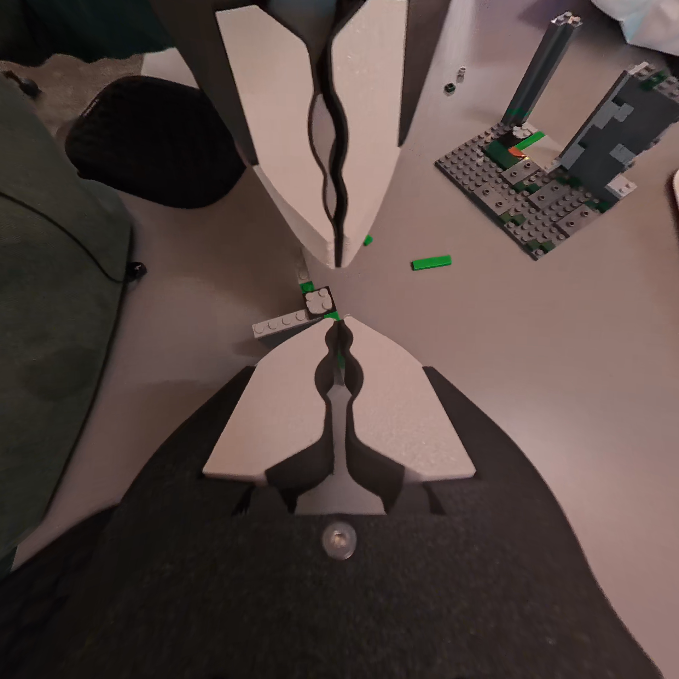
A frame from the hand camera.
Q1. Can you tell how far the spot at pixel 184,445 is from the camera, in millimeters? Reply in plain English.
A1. The spot at pixel 184,445 sits 70 mm from the camera.

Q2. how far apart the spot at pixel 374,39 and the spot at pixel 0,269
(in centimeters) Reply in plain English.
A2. In the real scene, the spot at pixel 374,39 and the spot at pixel 0,269 are separated by 21.4 cm, point to point.

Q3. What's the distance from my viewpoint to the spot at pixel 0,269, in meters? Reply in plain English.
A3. The spot at pixel 0,269 is at a depth of 0.154 m.

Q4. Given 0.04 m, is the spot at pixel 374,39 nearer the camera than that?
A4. No.

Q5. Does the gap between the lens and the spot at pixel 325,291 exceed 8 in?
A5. No.

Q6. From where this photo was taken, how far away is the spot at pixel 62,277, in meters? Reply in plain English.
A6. The distance from the camera to the spot at pixel 62,277 is 0.182 m.

